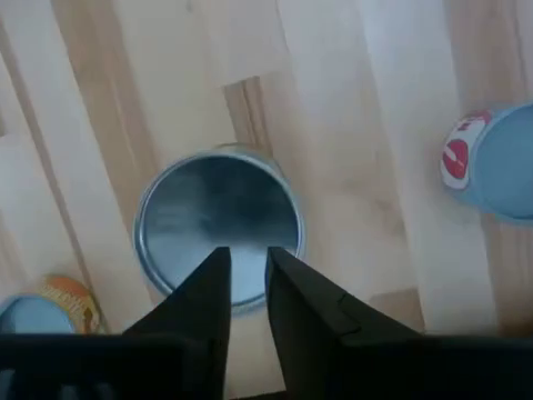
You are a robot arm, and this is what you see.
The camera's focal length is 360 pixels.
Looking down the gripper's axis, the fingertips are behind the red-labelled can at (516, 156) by 9.1 cm.
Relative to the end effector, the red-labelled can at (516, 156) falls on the right.
